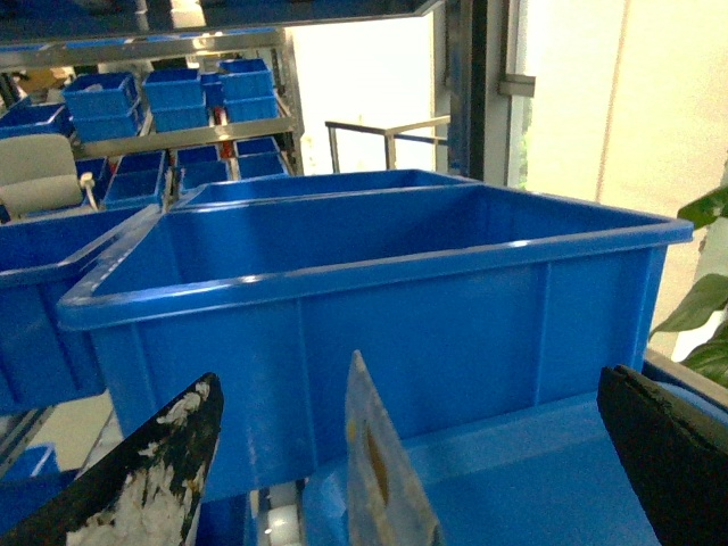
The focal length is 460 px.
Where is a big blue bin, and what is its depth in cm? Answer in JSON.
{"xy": [502, 295], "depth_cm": 34.9}
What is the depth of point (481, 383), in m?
0.373
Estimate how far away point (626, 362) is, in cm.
41.5
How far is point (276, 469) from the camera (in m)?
0.344
